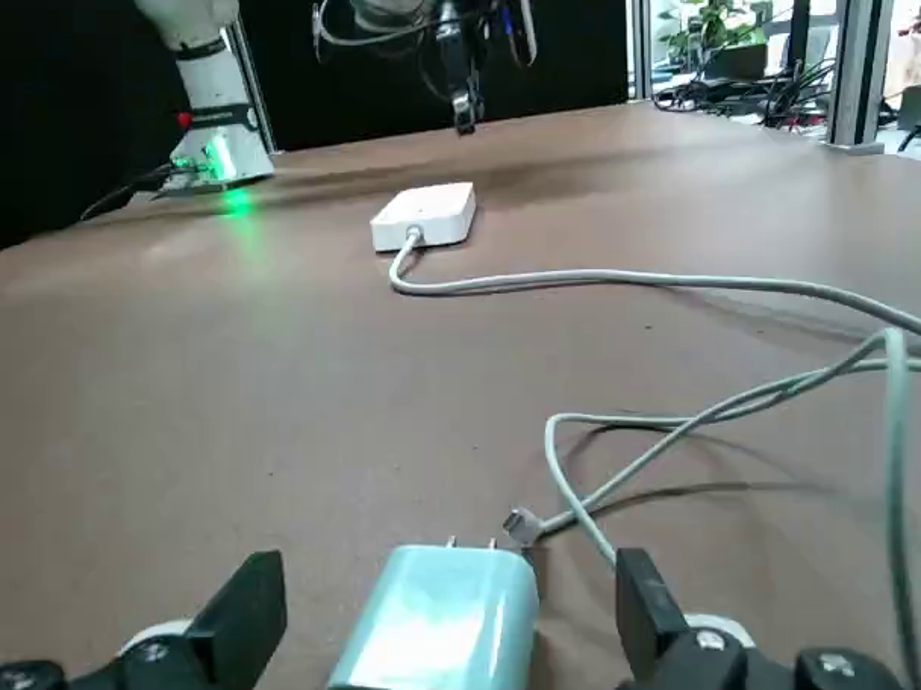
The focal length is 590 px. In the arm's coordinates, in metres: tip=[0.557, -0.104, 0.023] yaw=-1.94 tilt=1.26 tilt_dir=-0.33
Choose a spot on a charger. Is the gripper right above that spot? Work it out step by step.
Charger: at (441, 628)
Spot straight below the gripper: (454, 555)
Gap right in the image ≈ -0.002 m
Gap up in the image ≈ -0.022 m
Image right, in the arm's axes = (cos(yaw), sin(yaw)) = (cos(-1.94), sin(-1.94)) = (-0.361, -0.933)
Image up, in the arm's axes = (-sin(yaw), cos(yaw)) = (0.933, -0.361)
Move = gap right × image right + gap up × image up = -0.002 × (-0.361, -0.933) + (-0.022) × (0.933, -0.361) = (-0.020, 0.010) m
New position = tip + move = (0.557, -0.104) + (-0.020, 0.010) = (0.537, -0.094) m
Length of the move = √((-0.020)² + 0.010²) = 0.022 m
Lined up (within 0.02 m)? 0.022 ≥ 0.02, so no
